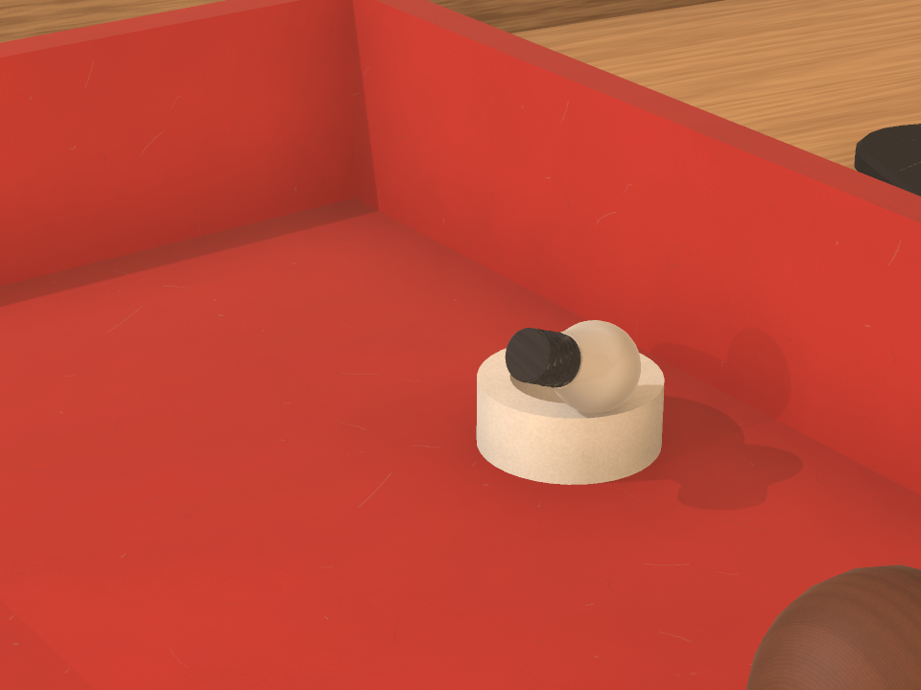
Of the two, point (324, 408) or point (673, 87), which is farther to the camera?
point (673, 87)

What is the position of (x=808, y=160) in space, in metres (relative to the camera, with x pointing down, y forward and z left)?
(-0.048, 0.616, -0.091)

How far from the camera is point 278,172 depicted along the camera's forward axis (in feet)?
2.520

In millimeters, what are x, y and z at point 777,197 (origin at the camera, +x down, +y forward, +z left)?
(-39, 616, -83)

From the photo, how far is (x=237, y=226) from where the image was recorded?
0.766 m

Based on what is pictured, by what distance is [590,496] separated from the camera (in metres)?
0.597

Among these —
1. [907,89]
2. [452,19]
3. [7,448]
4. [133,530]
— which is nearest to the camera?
[133,530]

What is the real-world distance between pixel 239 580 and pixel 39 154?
20.6 centimetres

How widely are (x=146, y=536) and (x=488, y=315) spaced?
16.0cm

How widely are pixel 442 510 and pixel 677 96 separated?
34.9cm

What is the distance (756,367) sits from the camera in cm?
64.0

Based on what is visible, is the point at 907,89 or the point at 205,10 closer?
the point at 205,10

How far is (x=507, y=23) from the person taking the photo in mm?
971

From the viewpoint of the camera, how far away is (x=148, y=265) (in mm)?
735

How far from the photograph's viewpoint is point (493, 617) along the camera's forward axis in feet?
1.783

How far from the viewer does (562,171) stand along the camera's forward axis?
0.690 metres

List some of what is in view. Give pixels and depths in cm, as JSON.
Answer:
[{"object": "bulb", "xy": [578, 363], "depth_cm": 57.9}]

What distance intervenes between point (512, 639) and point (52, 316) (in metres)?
0.225
